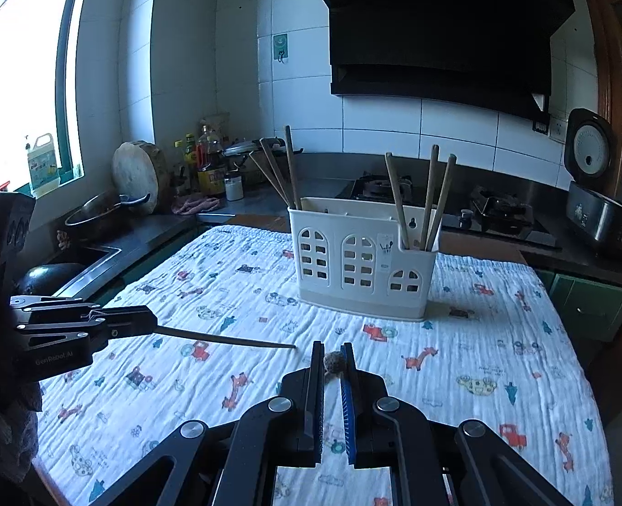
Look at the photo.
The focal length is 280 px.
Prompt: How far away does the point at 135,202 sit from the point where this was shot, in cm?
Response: Roughly 80.9 cm from the viewpoint.

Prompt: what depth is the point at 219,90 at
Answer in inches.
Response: I'd estimate 48.1 in.

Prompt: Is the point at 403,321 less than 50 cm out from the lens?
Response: yep

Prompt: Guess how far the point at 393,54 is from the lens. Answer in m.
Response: 0.838 m.

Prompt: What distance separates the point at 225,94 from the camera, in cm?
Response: About 122.0 cm from the camera.

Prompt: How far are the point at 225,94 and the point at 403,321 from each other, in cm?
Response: Estimated: 136.6 cm.

